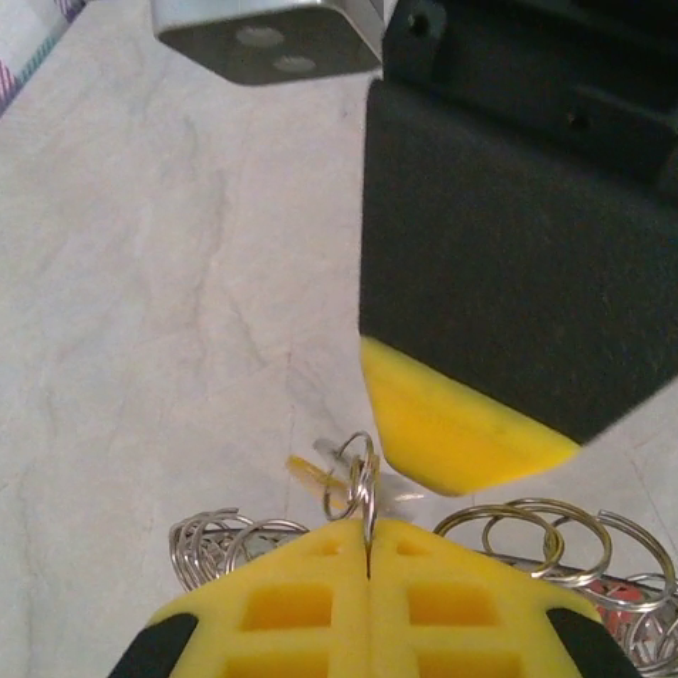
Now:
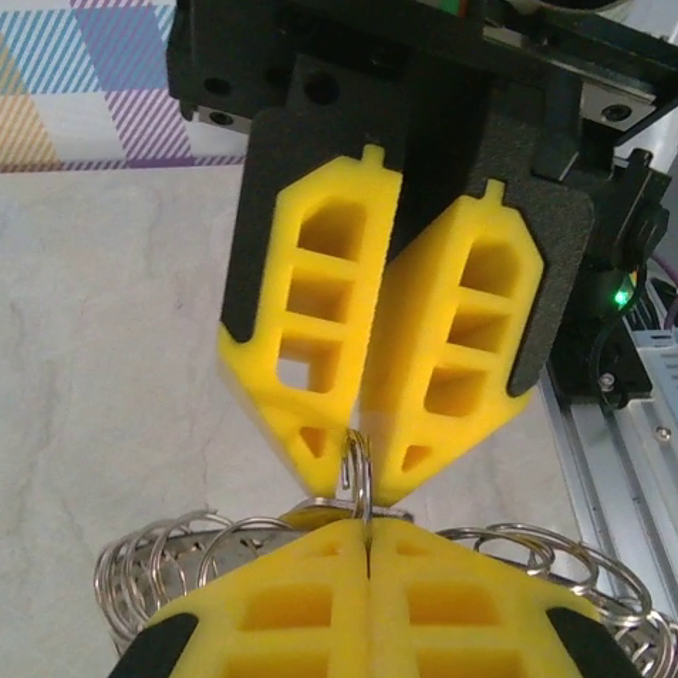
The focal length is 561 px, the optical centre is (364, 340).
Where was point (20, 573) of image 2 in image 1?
[197, 360]
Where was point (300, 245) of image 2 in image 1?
moved
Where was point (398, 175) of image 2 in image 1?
moved
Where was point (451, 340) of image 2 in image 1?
moved
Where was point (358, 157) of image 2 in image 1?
moved
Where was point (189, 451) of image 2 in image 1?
[351, 260]
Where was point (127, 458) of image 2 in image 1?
[290, 264]
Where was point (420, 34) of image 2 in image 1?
moved
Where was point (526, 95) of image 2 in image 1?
moved
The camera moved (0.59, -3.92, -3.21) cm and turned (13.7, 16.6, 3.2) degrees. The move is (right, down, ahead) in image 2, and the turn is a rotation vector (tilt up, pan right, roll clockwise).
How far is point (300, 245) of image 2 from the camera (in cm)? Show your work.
Same point in image 1: it moved, so can't triangulate
Depth by eye: about 10.0 cm
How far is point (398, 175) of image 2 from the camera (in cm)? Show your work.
Same point in image 1: it moved, so can't triangulate
Depth by eye: about 9.3 cm
